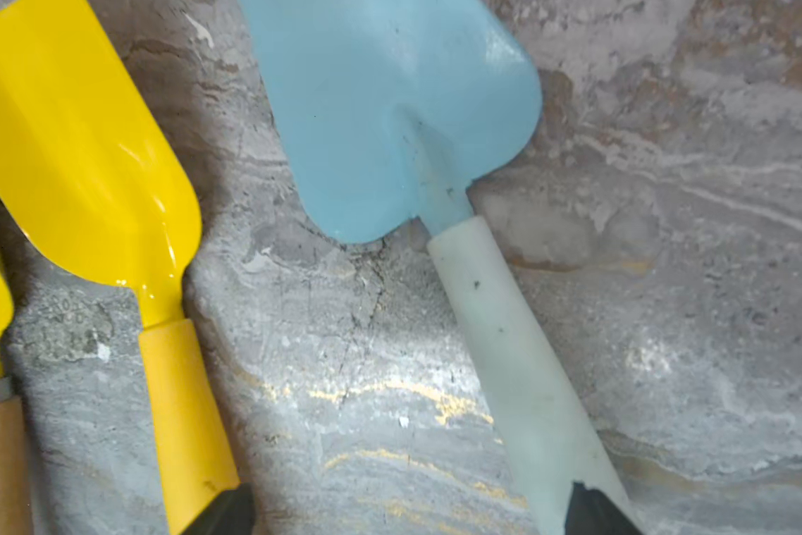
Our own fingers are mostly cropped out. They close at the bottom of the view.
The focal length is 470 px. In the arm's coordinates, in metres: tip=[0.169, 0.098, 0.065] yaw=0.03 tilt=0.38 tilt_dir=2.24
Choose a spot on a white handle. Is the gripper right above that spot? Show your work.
White handle: at (542, 422)
Going straight down, the gripper lands at: (460, 383)
Error right in the image: about 0.025 m
Error up in the image: about 0.005 m (measured in the arm's xy plane; from this camera angle, the point appears below the landing spot)
Image right, in the arm's axes = (cos(yaw), sin(yaw)) = (cos(0.03), sin(0.03)) = (1.000, 0.030)
Image up, in the arm's axes = (-sin(yaw), cos(yaw)) = (-0.030, 1.000)
Move = error right * image right + error up * image up = 0.025 * (1.000, 0.030) + 0.005 * (-0.030, 1.000) = (0.025, 0.006) m
New position = tip + move = (0.169, 0.098) + (0.025, 0.006) = (0.194, 0.104) m
Length of the move = sqrt(0.025^2 + 0.006^2) = 0.026 m
Lined up (within 0.02 m)? 0.026 >= 0.02, so no
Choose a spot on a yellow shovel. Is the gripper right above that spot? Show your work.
Yellow shovel: at (29, 84)
Going straight down, the gripper lands at: (460, 383)
Error right in the image: about -0.141 m
Error up in the image: about 0.087 m
Image right, in the arm's axes = (cos(yaw), sin(yaw)) = (cos(0.03), sin(0.03)) = (1.000, 0.030)
Image up, in the arm's axes = (-sin(yaw), cos(yaw)) = (-0.030, 1.000)
Move = error right * image right + error up * image up = -0.141 * (1.000, 0.030) + 0.087 * (-0.030, 1.000) = (-0.144, 0.083) m
New position = tip + move = (0.169, 0.098) + (-0.144, 0.083) = (0.025, 0.181) m
Length of the move = sqrt((-0.144)^2 + 0.083^2) = 0.166 m
Lined up (within 0.02 m)? 0.166 >= 0.02, so no
